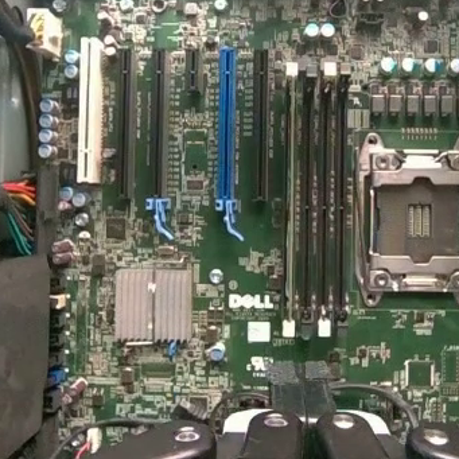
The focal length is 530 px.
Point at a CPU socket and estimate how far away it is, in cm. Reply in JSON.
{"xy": [415, 191], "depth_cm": 31.8}
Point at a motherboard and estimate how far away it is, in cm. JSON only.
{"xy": [310, 167], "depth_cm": 32.0}
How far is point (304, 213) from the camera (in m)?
0.319
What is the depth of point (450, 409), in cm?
31.6
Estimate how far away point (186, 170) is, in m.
0.324
